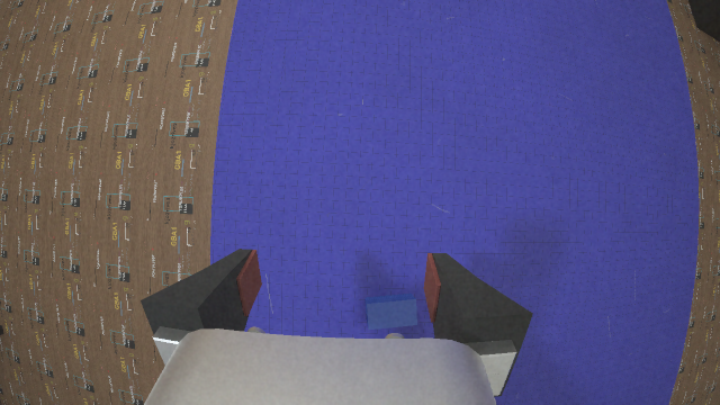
- Should you shift left or right to be lined up with the block?
- Aligning the TCP with the block requires a shift to the right.
- Should you shift left or right to be lined up with the surface at (581, 368)?
- Aligning the TCP with the surface at (581, 368) requires a shift to the right.
- Should you shift left or right to be lined up with the surface at (288, 275)?
- Aligning the TCP with the surface at (288, 275) requires a shift to the left.
- Should you shift left or right to be lined up with the surface at (291, 201)?
- Aligning the TCP with the surface at (291, 201) requires a shift to the left.
- How far does the hand need to go straight ahead to be even with the block?
- In the pointing direction, the distance still to close between the jaws and the block is 2.9 inches.
